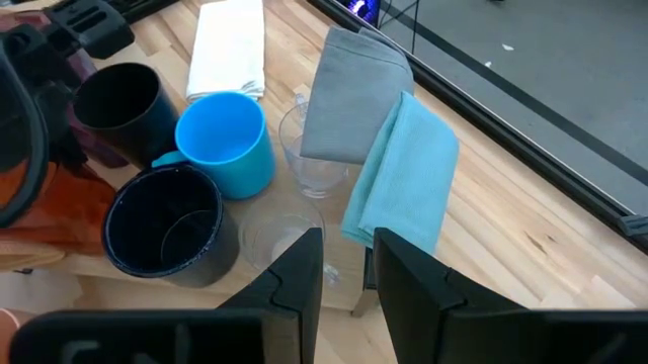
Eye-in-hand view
If the wrist turned the camera away from the black cup, would it be turning left or right?
A) left
B) right
B
Say someone nudges the dark navy mug at pixel column 166, row 224 straight away from the middle of the picture. Would it slide left or right?
A) right
B) left
B
If this photo were printed on thin paper, held up to a light and viewed from the back, on which side would the dark navy mug at pixel column 166, row 224 be: left or right?
A) left
B) right
B
Numbering them 1 and 2 from the left in this photo, which gets number 1, the black cup or the bright blue mug at pixel column 225, row 142?
A) the bright blue mug
B) the black cup
B
In a NumPy image array indexed as img[row, col] with row 0 at the top, is the row index of the dark navy mug at pixel column 166, row 224 larger than that of the black cup?
A) no
B) yes
B
Suppose two copies of the bright blue mug at pixel column 225, row 142 slid sideways at the same speed in opposite directions. Which way, left or right, is the one that exits the photo last going?
A) left
B) right
B
